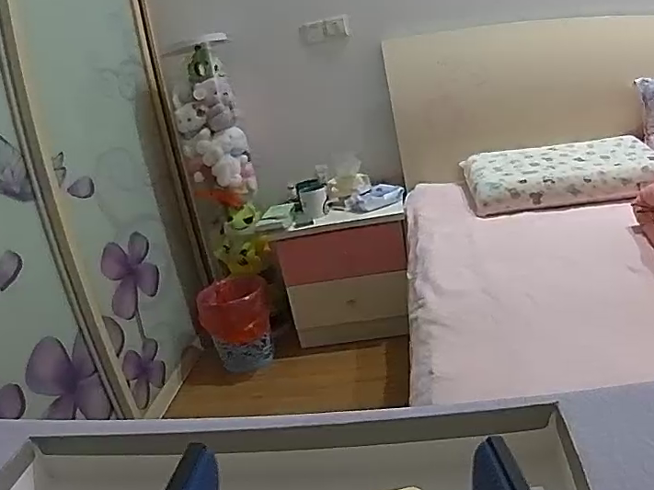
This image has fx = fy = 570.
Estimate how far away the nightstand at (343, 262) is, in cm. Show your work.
Actual size ≈ 46.4 cm
Endpoints: (336, 211), (354, 340)
Size in the image = √((354 - 336)² + (340 - 211)²) = 130 px
Depth = focal length × actual size / size in the image = 570 × 46.4 / 130 = 203.4 cm
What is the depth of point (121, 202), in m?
1.76
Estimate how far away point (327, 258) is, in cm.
192.5
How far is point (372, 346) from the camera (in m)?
2.01
